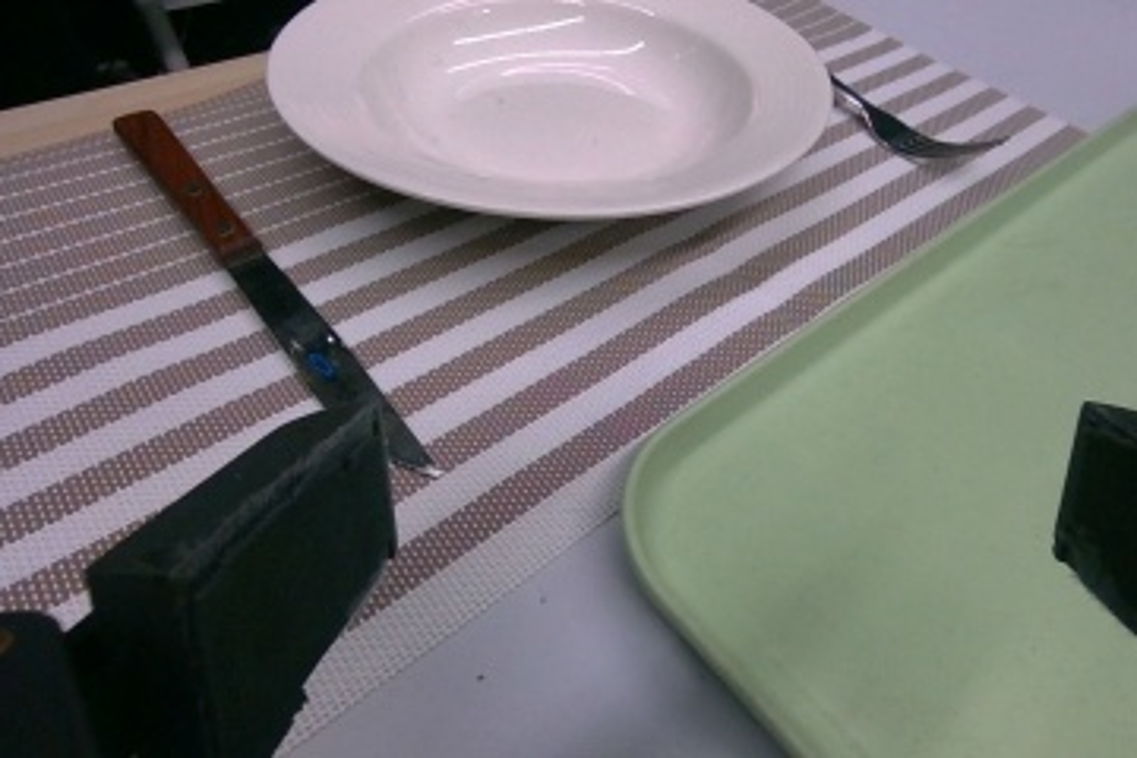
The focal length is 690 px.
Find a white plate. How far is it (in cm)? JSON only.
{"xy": [538, 108], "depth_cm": 28.8}
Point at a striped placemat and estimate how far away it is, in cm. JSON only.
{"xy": [538, 333], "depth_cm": 21.6}
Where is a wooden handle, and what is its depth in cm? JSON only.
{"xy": [143, 134], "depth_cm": 24.9}
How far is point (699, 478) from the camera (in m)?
0.184
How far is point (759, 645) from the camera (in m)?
0.156
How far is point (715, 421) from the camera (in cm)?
19.1
